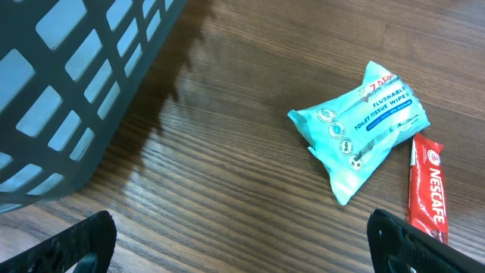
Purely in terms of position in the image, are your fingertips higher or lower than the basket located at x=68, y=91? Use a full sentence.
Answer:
The fingertips are lower in the image.
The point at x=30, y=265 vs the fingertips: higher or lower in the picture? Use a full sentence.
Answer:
The point at x=30, y=265 is lower in the picture.
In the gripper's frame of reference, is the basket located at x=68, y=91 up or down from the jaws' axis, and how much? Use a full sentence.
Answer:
The up/down offset of the basket located at x=68, y=91 from the tool axis, in the tool frame, is 3.9 centimeters up.
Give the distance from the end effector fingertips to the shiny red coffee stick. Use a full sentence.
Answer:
The distance separating the shiny red coffee stick from the fingertips is 19.5 centimeters.
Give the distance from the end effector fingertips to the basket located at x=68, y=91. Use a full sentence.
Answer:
The distance separating the basket from the fingertips is 10.5 centimeters.
